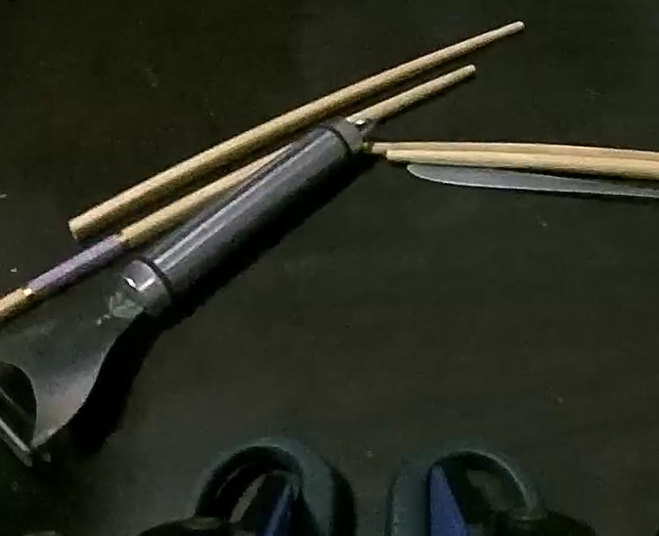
From the lens, pixel (97, 81) is about 36.3cm away.
Measured in 3D, the distance from the grey-handled peeler at pixel (244, 225) to pixel (646, 149) is 16.1cm.
Seen from the camera, the black table at pixel (548, 372) lies at a depth of 19.7cm.
The estimated depth of the grey-handled peeler at pixel (244, 225) from the camera is 23.9cm.
The camera sees pixel (646, 149) at a depth of 27.0cm.
Along the depth axis, pixel (29, 39) lies beyond pixel (574, 64) by 10.8cm.
The camera is separated from pixel (84, 228) by 26.0cm.
